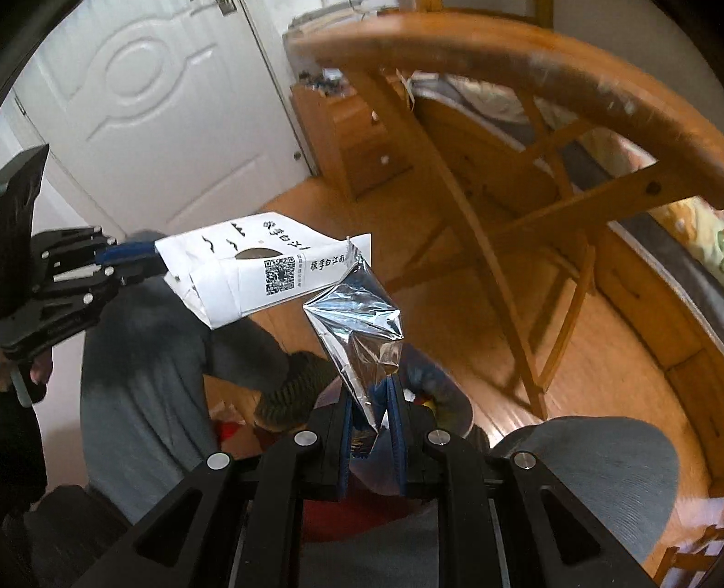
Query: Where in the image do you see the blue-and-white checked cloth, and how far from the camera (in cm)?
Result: Can't see any blue-and-white checked cloth.
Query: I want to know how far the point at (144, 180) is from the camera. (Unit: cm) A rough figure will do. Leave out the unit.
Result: 79
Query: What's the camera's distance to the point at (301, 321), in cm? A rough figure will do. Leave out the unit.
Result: 91
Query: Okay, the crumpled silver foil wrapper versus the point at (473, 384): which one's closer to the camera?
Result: crumpled silver foil wrapper
